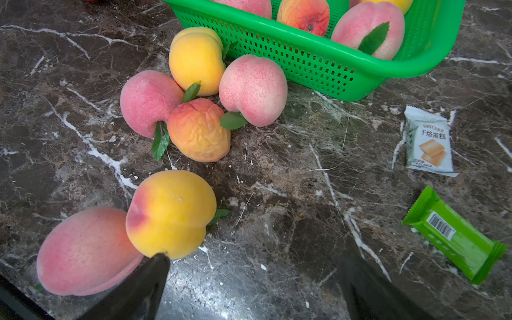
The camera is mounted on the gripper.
Q: How far in front of the end effector tip, along its axis, is the pink peach near <85, 250>?
1) 20 mm
2) 41 mm
A: 2
Q: Is the white snack packet positioned to the left or right of the gripper in this frame?
1) right
2) left
A: 1
Q: Do you know how far the fingertips are from the yellow-orange peach near <171, 213>?
1) 38 mm
2) 94 mm
3) 148 mm
4) 60 mm
A: 2
Q: State whether the pink peach near <85, 250> appears left or right of the gripper.
1) right
2) left
A: 2
Q: How far must the end effector move forward until its tips are level with the white snack packet?
1) 148 mm
2) 85 mm
A: 1
